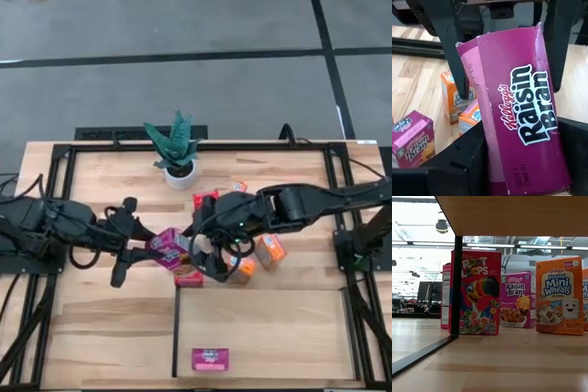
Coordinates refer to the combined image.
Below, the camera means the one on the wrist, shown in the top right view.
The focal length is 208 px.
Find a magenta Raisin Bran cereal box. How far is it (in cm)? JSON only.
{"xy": [519, 102], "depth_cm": 8.5}
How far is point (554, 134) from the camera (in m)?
0.084
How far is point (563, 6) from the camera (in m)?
0.148
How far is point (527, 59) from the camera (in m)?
0.087
